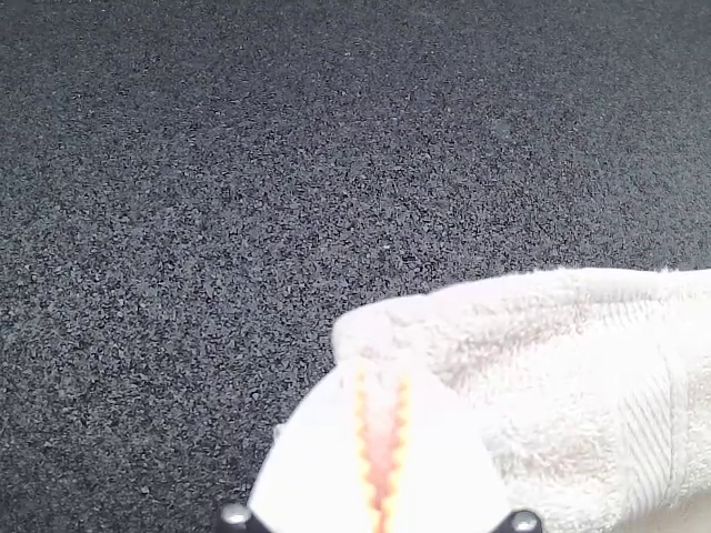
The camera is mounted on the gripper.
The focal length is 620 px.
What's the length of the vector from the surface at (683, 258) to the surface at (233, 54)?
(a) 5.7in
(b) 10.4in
(b)

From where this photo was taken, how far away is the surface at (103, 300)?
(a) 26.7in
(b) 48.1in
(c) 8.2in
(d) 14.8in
(c)

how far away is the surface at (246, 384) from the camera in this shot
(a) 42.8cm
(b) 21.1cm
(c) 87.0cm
(b)

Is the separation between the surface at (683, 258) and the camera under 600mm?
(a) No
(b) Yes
(b)

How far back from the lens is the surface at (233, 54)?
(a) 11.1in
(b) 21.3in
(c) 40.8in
(a)

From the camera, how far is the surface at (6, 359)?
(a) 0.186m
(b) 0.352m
(a)

